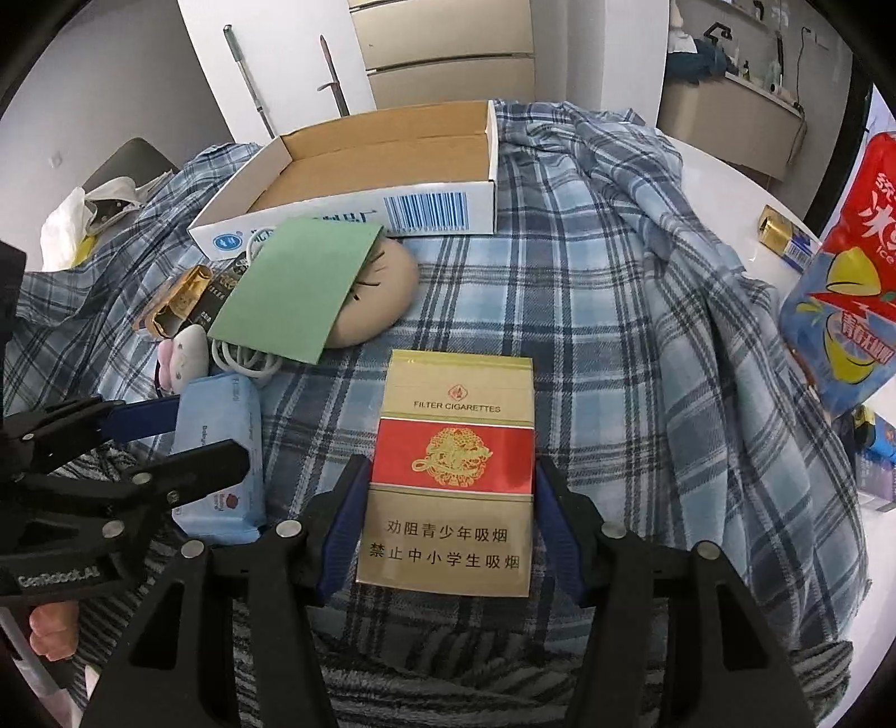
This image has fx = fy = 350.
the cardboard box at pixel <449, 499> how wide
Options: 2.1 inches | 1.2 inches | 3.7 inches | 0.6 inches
2.1 inches
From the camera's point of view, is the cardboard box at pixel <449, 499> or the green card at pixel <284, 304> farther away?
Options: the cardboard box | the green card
the green card
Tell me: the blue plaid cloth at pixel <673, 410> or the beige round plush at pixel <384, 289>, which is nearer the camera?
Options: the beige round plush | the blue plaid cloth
the blue plaid cloth
